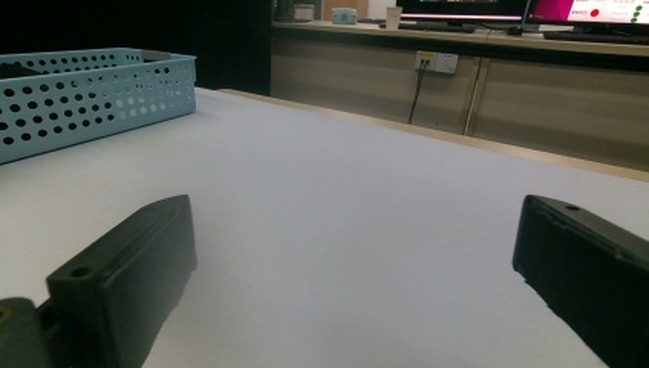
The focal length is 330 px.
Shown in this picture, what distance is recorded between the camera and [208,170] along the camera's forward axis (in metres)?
0.35

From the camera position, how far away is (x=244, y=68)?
1299mm

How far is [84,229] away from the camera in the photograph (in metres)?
0.26

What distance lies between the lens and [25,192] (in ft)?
1.00

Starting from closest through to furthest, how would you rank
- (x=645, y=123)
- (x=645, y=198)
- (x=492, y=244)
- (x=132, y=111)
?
(x=492, y=244)
(x=645, y=198)
(x=132, y=111)
(x=645, y=123)

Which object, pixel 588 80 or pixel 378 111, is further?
pixel 378 111

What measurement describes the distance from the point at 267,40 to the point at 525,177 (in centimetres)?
125.8

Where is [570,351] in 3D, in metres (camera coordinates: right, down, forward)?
(0.130, 0.089, 0.174)

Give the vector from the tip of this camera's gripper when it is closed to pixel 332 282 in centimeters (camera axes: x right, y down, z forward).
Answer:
(-0.3, 5.7, 10.2)

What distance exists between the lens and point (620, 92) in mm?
1183

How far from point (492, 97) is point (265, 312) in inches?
57.37

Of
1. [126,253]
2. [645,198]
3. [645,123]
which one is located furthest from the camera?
[645,123]

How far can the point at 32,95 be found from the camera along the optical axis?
13.60 inches

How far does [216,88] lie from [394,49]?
773 mm

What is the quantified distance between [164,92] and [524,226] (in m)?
0.50

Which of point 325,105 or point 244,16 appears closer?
point 244,16

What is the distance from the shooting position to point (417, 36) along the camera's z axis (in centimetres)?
134.6

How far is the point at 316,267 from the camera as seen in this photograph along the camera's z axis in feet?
0.74

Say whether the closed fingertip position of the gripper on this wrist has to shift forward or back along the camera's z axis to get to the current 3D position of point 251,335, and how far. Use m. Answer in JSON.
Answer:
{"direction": "forward", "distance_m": 0.068}

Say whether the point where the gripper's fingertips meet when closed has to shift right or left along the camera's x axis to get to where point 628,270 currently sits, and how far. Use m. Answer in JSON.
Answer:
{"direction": "right", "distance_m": 0.047}

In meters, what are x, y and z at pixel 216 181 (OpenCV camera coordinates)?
(-0.106, -0.002, 0.330)

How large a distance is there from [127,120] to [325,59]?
1.30m

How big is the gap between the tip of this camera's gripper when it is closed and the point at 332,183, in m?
0.22

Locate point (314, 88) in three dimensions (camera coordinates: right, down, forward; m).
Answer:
(-0.048, -0.486, 1.698)

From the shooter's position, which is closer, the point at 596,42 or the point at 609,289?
the point at 609,289

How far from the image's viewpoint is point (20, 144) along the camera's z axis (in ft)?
1.16

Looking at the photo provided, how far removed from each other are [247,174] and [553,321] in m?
0.28
